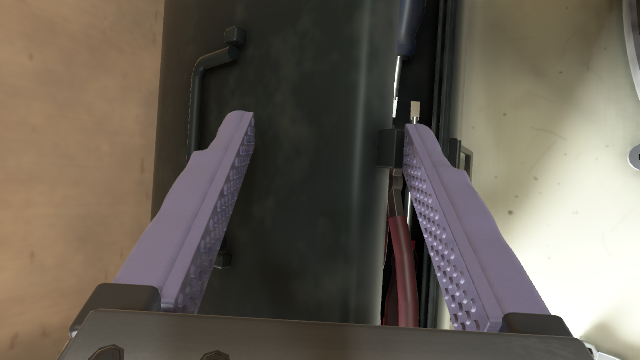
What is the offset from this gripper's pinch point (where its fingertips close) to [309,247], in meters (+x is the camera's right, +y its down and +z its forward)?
(-0.008, 0.049, 0.001)

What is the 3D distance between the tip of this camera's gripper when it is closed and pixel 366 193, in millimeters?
31

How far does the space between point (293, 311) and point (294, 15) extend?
0.14m

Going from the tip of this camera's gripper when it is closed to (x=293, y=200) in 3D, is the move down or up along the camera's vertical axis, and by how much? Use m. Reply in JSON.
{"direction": "down", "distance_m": 0.029}

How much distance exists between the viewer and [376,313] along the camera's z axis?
0.539 ft

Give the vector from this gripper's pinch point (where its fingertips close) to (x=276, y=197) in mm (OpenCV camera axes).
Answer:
(-25, 28, 19)

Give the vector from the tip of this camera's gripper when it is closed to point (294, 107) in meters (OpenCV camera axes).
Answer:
(-0.015, -0.014, 0.013)

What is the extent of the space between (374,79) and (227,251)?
12.3 centimetres

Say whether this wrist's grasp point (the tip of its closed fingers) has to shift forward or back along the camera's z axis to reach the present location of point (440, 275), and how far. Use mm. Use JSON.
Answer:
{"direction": "back", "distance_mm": 58}

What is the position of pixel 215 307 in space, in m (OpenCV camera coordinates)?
(-0.059, 0.073, 0.220)

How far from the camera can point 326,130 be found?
0.17 m

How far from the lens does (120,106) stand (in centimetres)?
32.8

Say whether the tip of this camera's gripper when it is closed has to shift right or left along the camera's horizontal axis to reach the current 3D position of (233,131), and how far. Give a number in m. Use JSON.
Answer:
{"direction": "left", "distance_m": 0.036}

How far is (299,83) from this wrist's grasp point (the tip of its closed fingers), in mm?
30

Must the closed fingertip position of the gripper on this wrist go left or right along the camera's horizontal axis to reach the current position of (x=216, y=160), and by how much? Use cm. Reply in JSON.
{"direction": "left", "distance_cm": 3.7}

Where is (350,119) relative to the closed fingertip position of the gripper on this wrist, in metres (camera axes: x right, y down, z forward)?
(0.009, -0.005, -0.012)

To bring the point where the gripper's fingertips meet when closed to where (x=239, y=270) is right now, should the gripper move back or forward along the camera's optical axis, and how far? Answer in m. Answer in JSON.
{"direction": "forward", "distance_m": 0.038}

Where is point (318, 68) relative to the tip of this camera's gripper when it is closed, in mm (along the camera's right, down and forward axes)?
(-4, -30, 3)

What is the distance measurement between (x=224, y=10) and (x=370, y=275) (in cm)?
17.3

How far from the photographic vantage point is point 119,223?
334mm
